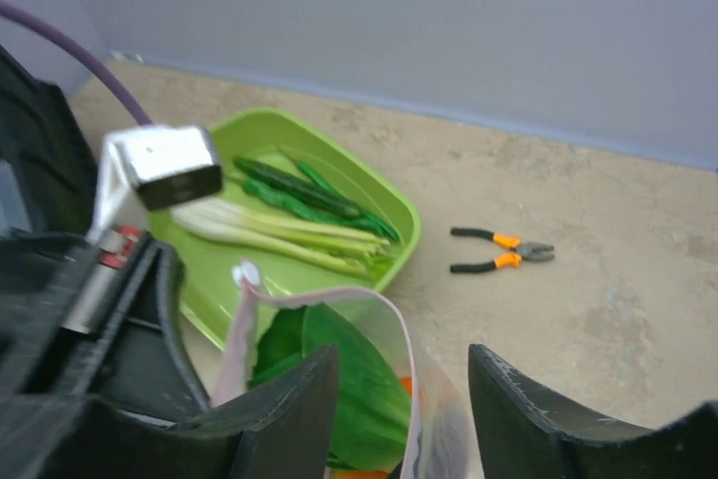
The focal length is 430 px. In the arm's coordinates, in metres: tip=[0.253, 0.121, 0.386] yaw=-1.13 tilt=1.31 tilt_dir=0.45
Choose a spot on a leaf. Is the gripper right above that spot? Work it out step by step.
Leaf: at (367, 429)
Spot straight below the gripper: (414, 467)
Offset right in the picture ≈ -0.027 m
Offset up in the picture ≈ 0.001 m
Picture right, in the arm's axes = (cos(yaw), sin(yaw)) = (cos(-1.13), sin(-1.13)) = (0.427, -0.904)
Picture up, in the arm's axes = (-sin(yaw), cos(yaw)) = (0.904, 0.427)
Move = offset right · picture right + offset up · picture up = -0.027 · (0.427, -0.904) + 0.001 · (0.904, 0.427) = (-0.011, 0.025) m
Goal = tip + move = (0.253, 0.121) + (-0.011, 0.025) = (0.242, 0.146) m
Length of the move = √((-0.011)² + 0.025²) = 0.027 m
Lined up (within 0.02 m)? 0.027 ≥ 0.02, so no
